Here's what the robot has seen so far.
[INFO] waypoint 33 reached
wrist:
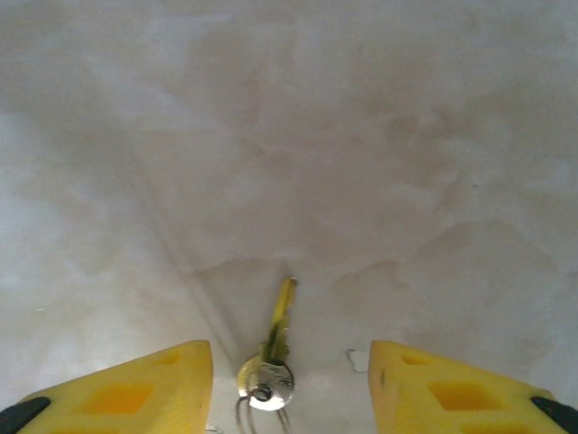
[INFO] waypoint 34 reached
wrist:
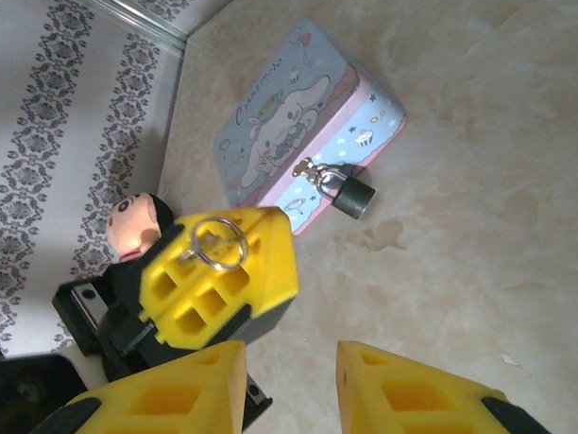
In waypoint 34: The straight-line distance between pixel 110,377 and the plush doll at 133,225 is 18 in.
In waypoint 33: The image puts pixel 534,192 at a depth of 4 in.
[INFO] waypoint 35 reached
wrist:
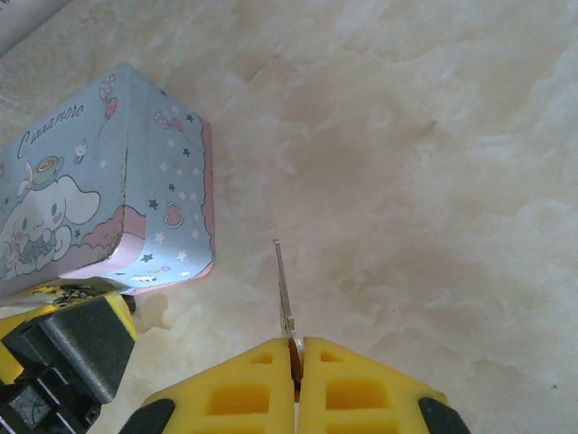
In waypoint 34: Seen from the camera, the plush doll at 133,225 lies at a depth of 22 in.
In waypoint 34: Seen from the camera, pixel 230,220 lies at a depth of 6 in.
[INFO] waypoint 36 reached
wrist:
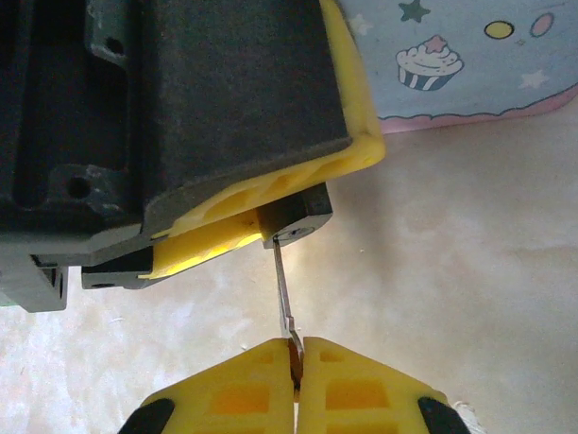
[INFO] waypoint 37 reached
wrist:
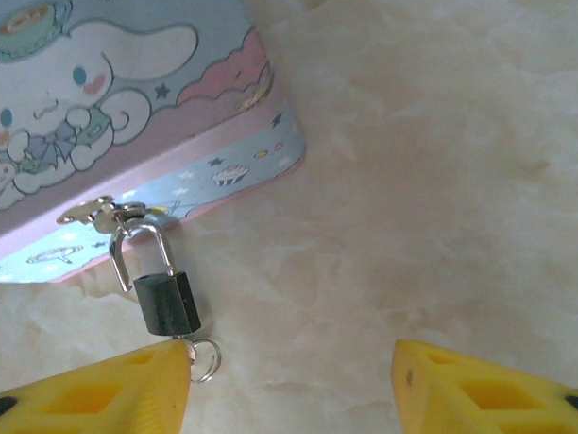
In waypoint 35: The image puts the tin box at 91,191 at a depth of 8 in.
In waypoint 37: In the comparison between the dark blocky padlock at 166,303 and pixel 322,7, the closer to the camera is the dark blocky padlock at 166,303.
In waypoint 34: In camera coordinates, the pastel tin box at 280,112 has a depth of 13 in.
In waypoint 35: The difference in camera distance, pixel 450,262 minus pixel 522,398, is 1 in.
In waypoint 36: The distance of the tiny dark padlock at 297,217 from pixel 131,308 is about 5 in.
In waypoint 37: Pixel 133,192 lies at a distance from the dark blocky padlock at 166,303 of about 2 in.
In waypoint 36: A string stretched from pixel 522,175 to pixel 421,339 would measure 2 in.
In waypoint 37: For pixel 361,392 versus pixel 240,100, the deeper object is pixel 361,392.
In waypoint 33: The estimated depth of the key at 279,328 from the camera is 4 in.
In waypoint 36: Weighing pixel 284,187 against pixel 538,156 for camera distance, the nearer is pixel 284,187.
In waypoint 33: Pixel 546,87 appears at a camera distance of 4 in.
